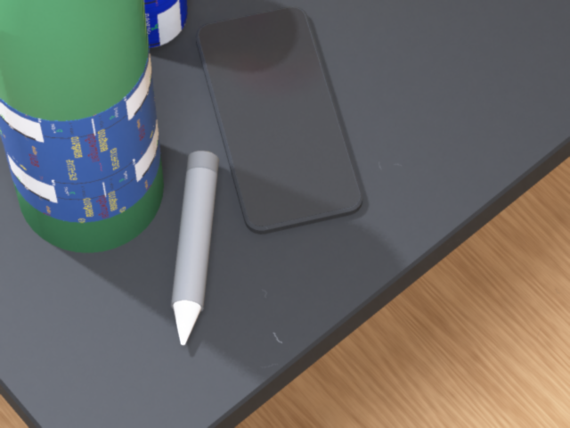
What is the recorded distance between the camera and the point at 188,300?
1.023 meters

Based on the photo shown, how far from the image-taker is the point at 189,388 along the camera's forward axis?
101.8 centimetres

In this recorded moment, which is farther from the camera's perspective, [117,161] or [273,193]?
[273,193]

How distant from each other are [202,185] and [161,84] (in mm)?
87

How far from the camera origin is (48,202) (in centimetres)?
100.6

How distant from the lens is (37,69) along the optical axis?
2.867ft

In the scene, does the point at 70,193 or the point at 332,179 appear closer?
the point at 70,193

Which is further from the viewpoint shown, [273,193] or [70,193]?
[273,193]

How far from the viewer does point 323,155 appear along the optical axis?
42.45 inches

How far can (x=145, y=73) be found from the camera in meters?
0.938

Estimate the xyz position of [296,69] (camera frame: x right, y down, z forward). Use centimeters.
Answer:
(0.7, -8.9, 110.6)

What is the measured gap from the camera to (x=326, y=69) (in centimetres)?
111.5

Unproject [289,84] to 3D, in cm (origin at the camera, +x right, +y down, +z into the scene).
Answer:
(0.3, -8.0, 110.1)

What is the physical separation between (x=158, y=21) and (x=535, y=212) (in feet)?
2.727

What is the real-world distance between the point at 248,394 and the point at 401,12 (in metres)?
0.277

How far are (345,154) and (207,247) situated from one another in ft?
0.344

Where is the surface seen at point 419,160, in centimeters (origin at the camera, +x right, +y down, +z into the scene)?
(8.2, -3.2, 108.7)

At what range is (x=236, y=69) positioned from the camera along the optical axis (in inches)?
43.51

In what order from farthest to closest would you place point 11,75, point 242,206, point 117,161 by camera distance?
point 242,206 > point 117,161 > point 11,75

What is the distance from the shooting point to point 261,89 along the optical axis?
1.099 meters

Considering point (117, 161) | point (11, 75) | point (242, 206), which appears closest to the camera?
point (11, 75)

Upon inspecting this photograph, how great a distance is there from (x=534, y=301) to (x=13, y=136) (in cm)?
94.1

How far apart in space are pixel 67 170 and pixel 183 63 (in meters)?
0.175
